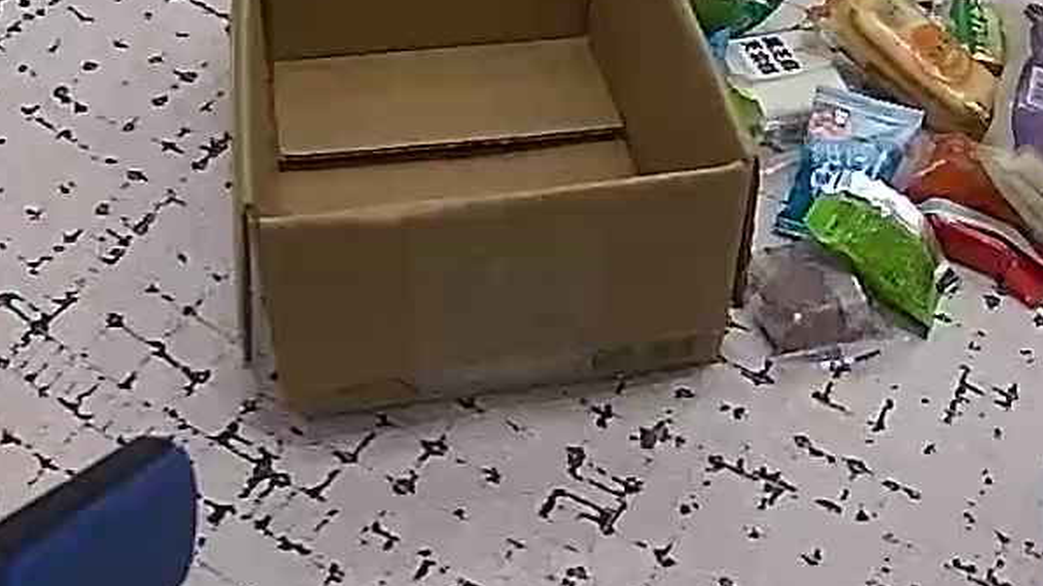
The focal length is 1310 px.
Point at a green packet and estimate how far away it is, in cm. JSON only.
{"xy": [860, 220], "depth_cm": 46.7}
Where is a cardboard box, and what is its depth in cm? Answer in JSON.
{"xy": [488, 157], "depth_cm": 51.4}
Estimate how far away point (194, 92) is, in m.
0.53
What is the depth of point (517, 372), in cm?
42.2
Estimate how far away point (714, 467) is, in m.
0.42
